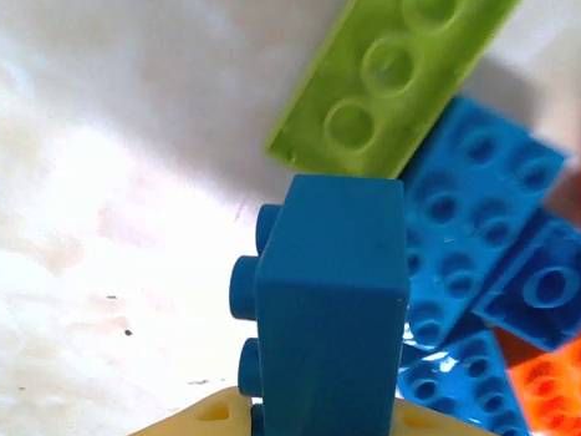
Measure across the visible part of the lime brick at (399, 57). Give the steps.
True span ≈ 3.1 cm
Edge pixels: (339, 16), (453, 94)
Span in the image = sqrt((453 - 339)^2 + (94 - 16)^2) = 138 px
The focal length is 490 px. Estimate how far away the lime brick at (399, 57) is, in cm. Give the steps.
Depth = focal length * true span / span in the image = 490 * 3.1 / 138 = 11.0 cm
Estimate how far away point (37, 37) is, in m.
0.112
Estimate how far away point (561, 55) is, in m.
0.124
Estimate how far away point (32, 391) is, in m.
0.156
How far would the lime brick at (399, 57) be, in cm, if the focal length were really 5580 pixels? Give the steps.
Depth = focal length * true span / span in the image = 5580 * 3.1 / 138 = 125.3 cm
